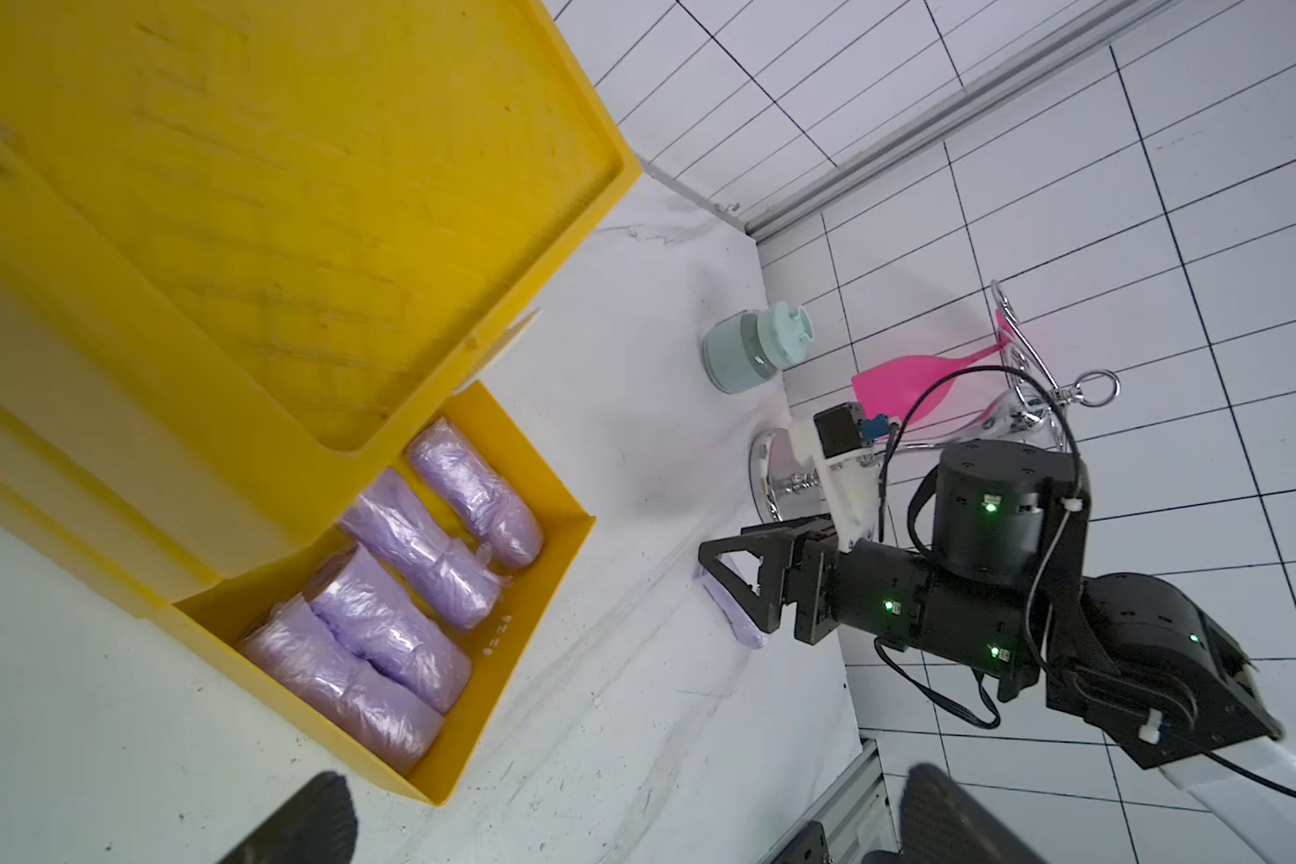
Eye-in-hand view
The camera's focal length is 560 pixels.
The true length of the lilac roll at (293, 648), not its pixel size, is 10.2 centimeters.
